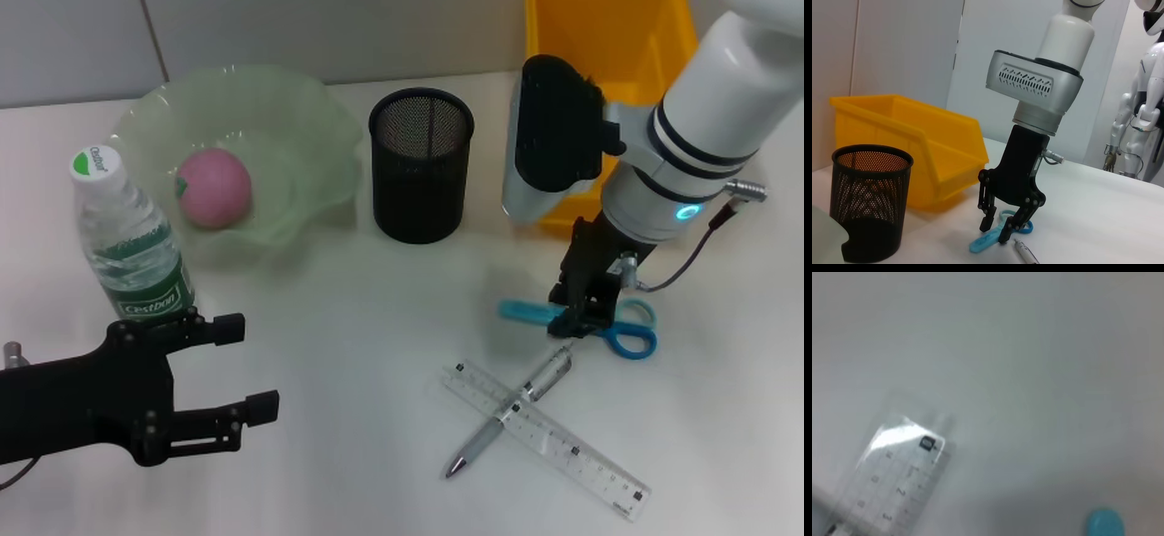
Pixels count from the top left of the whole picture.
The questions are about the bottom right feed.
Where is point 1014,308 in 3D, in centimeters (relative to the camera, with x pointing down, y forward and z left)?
(-4.1, 21.0, -1.2)

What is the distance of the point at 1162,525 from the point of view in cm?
19.5

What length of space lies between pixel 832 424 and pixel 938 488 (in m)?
0.050

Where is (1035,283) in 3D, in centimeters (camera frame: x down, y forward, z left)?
(-5.3, 21.3, -2.1)

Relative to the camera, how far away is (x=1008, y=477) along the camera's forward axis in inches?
7.65

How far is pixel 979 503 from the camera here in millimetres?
191

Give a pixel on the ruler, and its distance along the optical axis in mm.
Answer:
(885, 507), 182 mm

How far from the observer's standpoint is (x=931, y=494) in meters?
0.190

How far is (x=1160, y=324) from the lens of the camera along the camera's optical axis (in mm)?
213

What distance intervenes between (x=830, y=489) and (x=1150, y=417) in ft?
0.436

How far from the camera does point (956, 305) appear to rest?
209 millimetres

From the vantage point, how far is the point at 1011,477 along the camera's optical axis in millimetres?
194

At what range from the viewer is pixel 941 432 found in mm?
196

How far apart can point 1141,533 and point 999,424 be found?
70mm

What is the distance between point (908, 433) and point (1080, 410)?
0.072m
